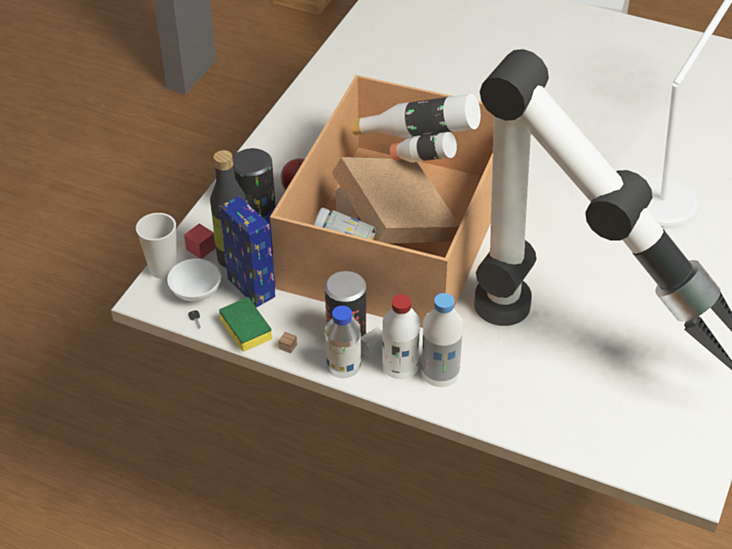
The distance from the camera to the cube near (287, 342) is 6.9 ft.
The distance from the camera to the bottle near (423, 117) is 7.3 ft.
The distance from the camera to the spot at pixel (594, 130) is 8.3 ft.
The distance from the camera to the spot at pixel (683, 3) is 12.7 ft.
